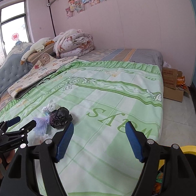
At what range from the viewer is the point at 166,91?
1.007m

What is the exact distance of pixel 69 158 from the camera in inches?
7.83

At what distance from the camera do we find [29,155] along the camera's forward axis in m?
0.058

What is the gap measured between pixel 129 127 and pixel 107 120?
0.617ft

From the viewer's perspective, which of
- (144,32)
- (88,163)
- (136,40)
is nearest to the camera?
(88,163)

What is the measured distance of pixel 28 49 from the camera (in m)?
1.379

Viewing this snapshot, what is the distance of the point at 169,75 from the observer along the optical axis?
92.5 cm

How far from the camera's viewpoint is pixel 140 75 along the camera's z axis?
497mm

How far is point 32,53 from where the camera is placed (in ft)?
4.293

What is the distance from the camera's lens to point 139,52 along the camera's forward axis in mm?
1028

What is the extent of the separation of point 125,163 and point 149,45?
150.9cm

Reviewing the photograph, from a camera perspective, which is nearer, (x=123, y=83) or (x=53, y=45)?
(x=123, y=83)

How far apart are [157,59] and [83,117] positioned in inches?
33.08

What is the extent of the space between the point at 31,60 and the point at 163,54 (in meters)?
2.103

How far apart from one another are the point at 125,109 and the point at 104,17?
5.377ft

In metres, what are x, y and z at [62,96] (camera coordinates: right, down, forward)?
(-0.181, -0.006, 0.461)

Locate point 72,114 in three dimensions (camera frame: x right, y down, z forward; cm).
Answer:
(-9.4, 6.1, 34.2)

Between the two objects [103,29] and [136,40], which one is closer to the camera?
[136,40]

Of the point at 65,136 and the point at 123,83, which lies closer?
the point at 65,136

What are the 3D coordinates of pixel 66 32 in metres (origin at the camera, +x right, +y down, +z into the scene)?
(-0.552, -1.123, 1.280)

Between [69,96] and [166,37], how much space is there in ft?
4.786

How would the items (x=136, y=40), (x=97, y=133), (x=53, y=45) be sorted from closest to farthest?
(x=97, y=133) → (x=136, y=40) → (x=53, y=45)

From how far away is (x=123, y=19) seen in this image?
1036mm
